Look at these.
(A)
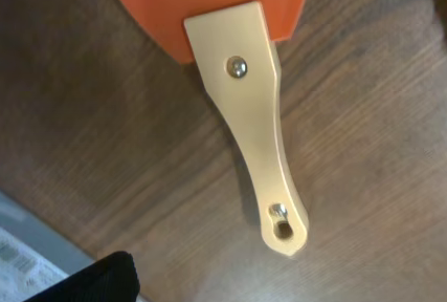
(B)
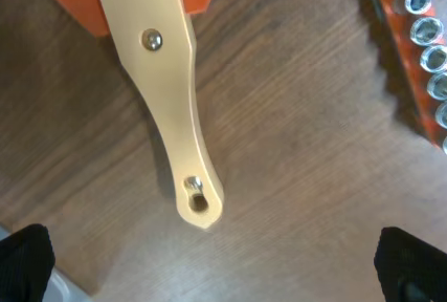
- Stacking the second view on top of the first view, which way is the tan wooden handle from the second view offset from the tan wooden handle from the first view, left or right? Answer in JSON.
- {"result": "left"}
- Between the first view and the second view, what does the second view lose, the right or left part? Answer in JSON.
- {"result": "left"}
